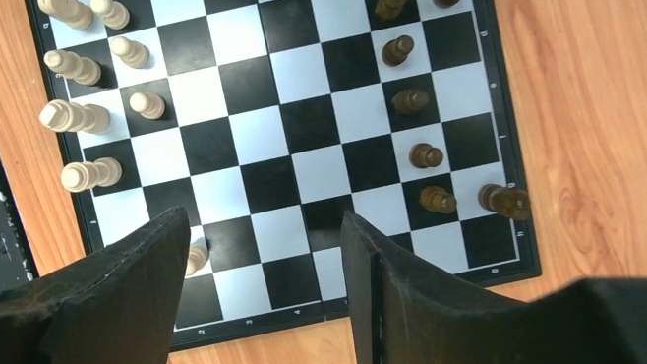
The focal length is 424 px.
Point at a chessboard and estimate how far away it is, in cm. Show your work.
Location: (248, 83)
Edge pixels: (62, 150), (504, 64)
Size in pixels = sqrt((504 - 62)^2 + (150 - 64)^2) = 450 px
Physical size: about 28.1 cm
Distance from the camera = focal length * physical size / size in pixels = 424 * 28.1 / 450 = 26.5 cm
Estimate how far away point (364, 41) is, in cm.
25.8
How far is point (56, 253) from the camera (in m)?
0.29
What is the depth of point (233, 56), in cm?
26.0
